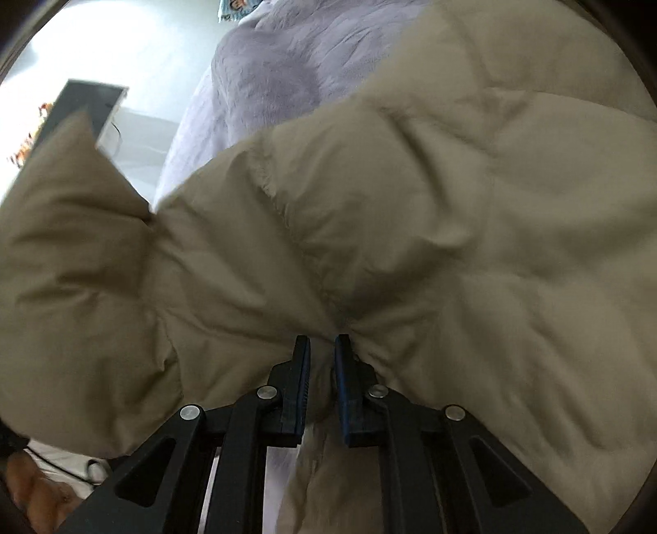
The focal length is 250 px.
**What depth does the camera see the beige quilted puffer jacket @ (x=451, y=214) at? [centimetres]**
From the viewpoint of this photo, the beige quilted puffer jacket @ (x=451, y=214) is 8cm away.

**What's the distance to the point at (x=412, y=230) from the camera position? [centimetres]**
The camera sees the point at (x=412, y=230) at a depth of 9cm.

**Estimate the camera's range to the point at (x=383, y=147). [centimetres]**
The estimated depth of the point at (x=383, y=147) from the camera is 9cm.

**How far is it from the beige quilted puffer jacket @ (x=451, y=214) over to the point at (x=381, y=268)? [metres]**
Measured in 3D, the distance from the beige quilted puffer jacket @ (x=451, y=214) to the point at (x=381, y=268) is 0.03m.

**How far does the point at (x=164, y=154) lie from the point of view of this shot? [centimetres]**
The distance from the camera to the point at (x=164, y=154) is 97cm.

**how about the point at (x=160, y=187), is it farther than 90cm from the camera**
No.

